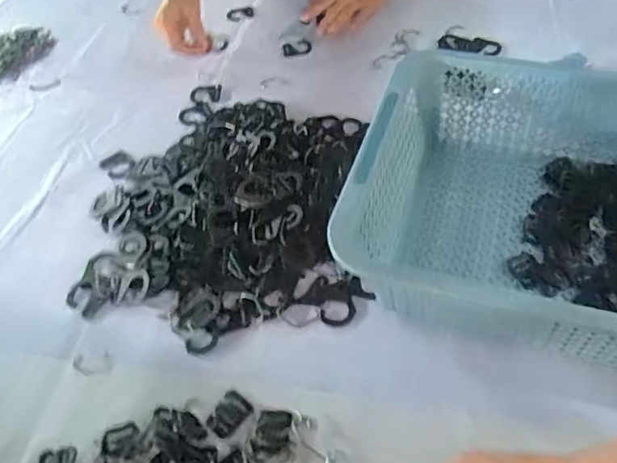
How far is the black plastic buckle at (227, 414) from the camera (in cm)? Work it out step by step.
Opposite edges: (244, 397), (213, 432)
True span ≈ 4.0 cm
Span in the image = sqrt((244 - 213)^2 + (432 - 397)^2) = 47 px
Focal length ≈ 540 px
Distance = focal length * true span / span in the image = 540 * 4.0 / 47 = 46.0 cm
